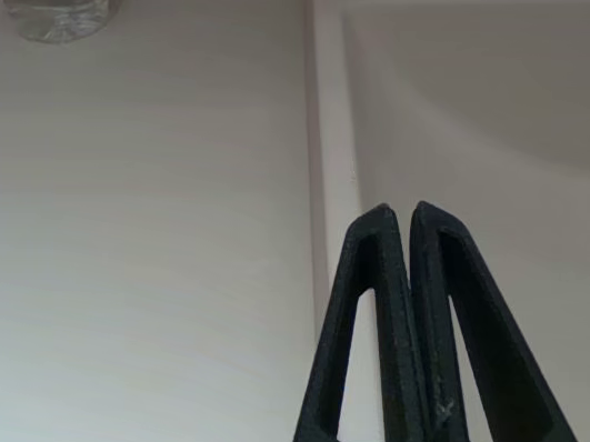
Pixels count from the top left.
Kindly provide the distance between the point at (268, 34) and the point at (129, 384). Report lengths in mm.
278 millimeters
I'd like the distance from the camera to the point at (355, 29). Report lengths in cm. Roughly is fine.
Around 42 centimeters.
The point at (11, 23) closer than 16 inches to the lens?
no
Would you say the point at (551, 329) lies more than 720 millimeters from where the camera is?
no
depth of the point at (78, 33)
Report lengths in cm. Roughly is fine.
Depth: 49 centimeters.
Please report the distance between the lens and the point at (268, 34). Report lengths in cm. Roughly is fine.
I'd estimate 49 centimeters.
